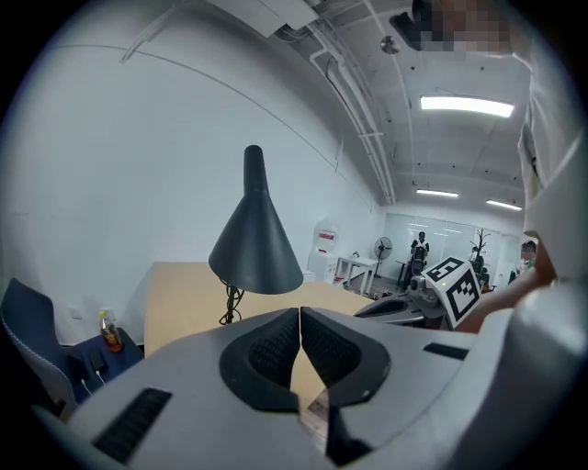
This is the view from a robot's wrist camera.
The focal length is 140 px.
How far away from the viewer does the surface at (262,290) sit?
Around 0.5 ft.
If I'm looking through this camera, how far away is the surface at (288,130)?
The surface at (288,130) sits about 4.0 ft away.
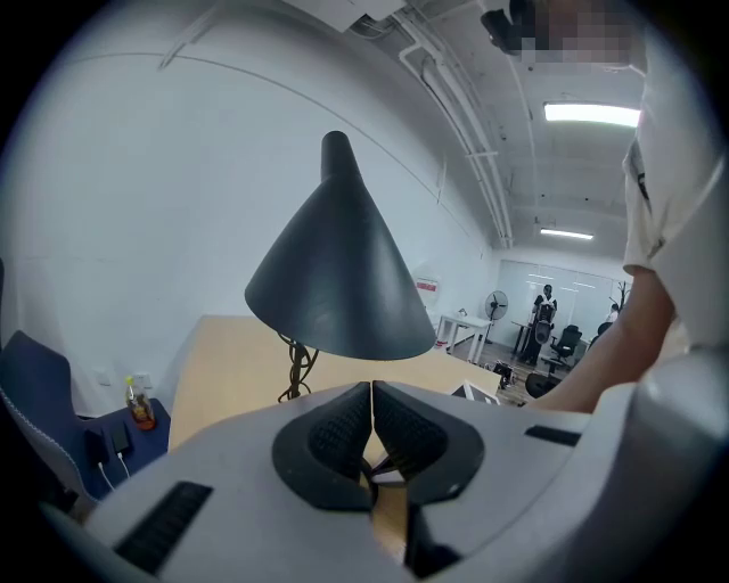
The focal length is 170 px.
How far away from the viewer does the surface at (437,186) sit?
Around 5.8 ft.
If I'm looking through this camera, how far away is the surface at (455,173)?
The surface at (455,173) sits about 6.7 ft away.
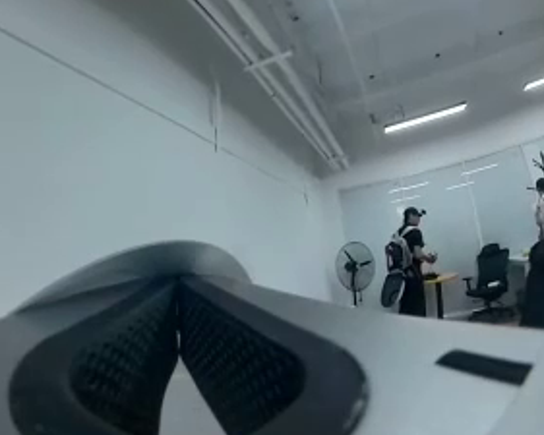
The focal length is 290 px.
How far away from the viewer does the surface at (302,207) sit?
Around 13.7 ft.
If I'm looking through this camera, how far away is the surface at (364,29)?
The surface at (364,29) sits about 10.4 ft away.
